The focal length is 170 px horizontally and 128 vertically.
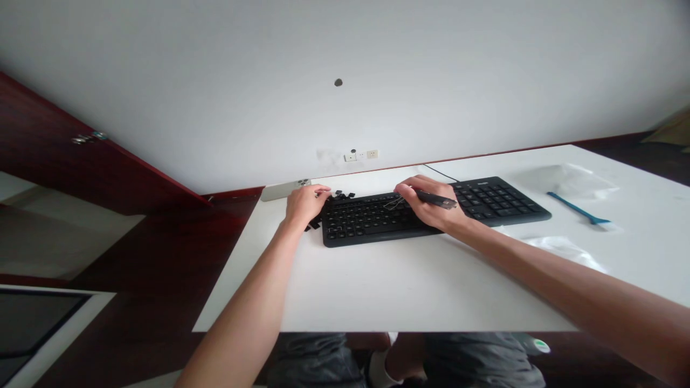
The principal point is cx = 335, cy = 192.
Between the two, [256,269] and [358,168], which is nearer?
[256,269]

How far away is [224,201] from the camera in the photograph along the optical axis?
1870mm

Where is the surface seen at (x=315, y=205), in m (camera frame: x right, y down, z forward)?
(-0.042, 0.035, 0.347)

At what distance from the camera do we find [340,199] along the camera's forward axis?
441 mm

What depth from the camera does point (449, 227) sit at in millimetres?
269

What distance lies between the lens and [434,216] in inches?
10.49

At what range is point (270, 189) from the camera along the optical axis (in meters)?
0.53

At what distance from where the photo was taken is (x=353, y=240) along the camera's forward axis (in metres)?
0.34

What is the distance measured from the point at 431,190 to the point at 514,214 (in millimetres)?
193

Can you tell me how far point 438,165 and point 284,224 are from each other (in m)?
0.46

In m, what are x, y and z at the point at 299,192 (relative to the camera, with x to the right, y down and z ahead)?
(-0.077, -0.003, 0.355)

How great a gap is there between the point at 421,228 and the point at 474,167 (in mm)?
293

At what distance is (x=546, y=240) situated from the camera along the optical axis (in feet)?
0.90

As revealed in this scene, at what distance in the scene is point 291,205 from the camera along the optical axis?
34.7 cm

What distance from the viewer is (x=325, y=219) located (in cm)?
38.9

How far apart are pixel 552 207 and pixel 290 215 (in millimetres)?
503

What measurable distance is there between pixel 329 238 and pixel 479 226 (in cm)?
25.9

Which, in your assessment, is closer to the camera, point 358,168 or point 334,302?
point 334,302

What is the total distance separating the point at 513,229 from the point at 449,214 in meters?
0.14

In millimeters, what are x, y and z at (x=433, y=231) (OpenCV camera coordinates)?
(190, 99, 326)
